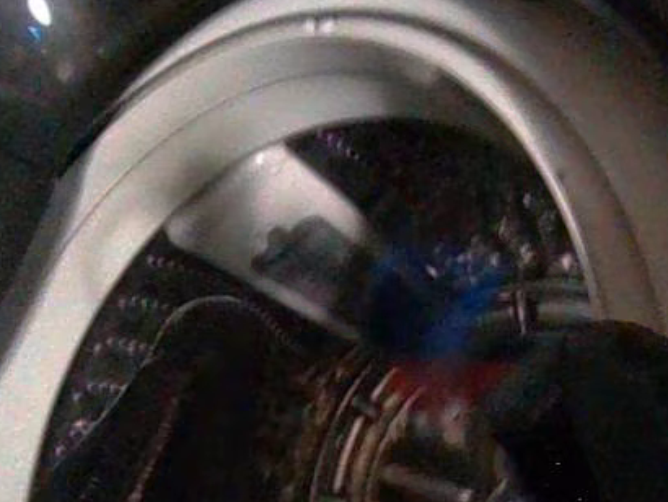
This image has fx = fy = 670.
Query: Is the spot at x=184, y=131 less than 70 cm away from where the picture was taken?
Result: Yes
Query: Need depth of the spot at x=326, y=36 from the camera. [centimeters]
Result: 31.6
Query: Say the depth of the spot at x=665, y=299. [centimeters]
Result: 18.5
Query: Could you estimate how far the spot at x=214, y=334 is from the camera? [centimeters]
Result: 6.6
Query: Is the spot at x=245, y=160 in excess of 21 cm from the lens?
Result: Yes
